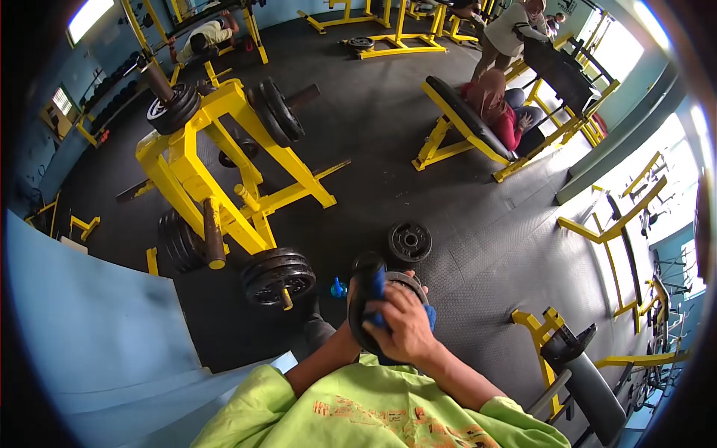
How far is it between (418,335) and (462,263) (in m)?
1.185

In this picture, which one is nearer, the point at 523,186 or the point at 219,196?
the point at 219,196

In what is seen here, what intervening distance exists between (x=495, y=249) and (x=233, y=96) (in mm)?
1645

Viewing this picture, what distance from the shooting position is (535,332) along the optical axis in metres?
1.051

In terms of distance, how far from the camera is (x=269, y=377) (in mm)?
246

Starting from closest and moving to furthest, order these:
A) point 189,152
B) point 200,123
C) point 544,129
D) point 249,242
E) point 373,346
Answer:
point 373,346, point 189,152, point 200,123, point 249,242, point 544,129

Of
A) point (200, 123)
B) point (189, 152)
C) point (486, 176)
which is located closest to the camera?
point (189, 152)

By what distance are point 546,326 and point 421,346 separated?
4.184 feet

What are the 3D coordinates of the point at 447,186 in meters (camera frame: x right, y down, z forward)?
(0.593, -0.272, 1.466)

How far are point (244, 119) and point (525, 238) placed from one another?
1878mm

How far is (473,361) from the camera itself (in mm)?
1212

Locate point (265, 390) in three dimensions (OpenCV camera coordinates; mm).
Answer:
(-114, 197, 208)

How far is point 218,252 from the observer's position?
0.453 metres

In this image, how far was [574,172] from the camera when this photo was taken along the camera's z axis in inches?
70.33

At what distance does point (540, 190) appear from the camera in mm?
1596

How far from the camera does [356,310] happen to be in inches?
13.67

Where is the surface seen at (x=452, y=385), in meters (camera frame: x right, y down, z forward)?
(0.142, 0.246, 0.274)

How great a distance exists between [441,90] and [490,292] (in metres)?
1.262

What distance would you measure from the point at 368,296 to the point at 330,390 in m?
0.156

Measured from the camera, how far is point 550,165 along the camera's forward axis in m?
1.696

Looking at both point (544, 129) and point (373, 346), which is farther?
point (544, 129)

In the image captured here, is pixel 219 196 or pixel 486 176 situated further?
pixel 486 176

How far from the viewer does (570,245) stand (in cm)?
149.7
